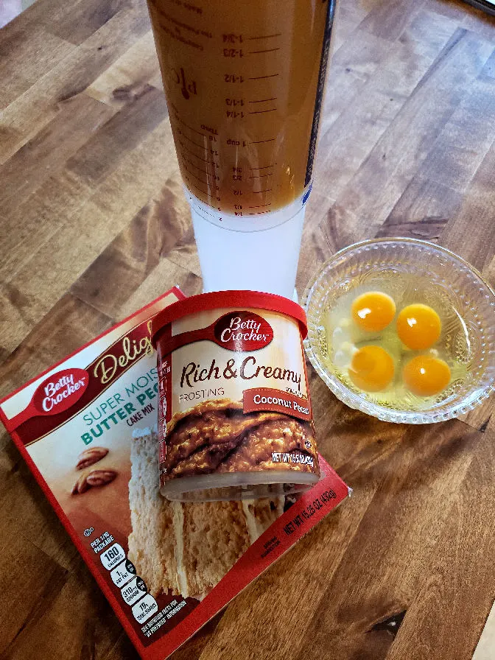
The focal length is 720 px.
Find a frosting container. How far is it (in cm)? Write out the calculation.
Position in the image: (233, 397)
Endpoints: (227, 291), (240, 499)
Apparent span = sqrt((240 - 227)^2 + (499 - 291)^2) = 208 px
Real span ≈ 11.4 cm
Depth = focal length * real span / apparent span = 720 * 11.4 / 208 = 39.5 cm
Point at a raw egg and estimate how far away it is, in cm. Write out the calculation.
Position in the image: (373, 311)
Endpoints: (352, 317), (395, 305)
Apparent span = sqrt((395 - 352)^2 + (317 - 305)^2) = 45 px
Real span ≈ 3.1 cm
Depth = focal length * real span / apparent span = 720 * 3.1 / 45 = 49.6 cm
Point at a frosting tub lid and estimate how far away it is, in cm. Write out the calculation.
Position in the image: (227, 303)
Endpoints: (157, 314), (300, 305)
Apparent span = sqrt((300 - 157)^2 + (314 - 305)^2) = 143 px
Real span ≈ 8.1 cm
Depth = focal length * real span / apparent span = 720 * 8.1 / 143 = 40.8 cm
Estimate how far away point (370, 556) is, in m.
0.436
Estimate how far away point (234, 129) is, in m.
0.352
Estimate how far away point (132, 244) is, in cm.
55.1
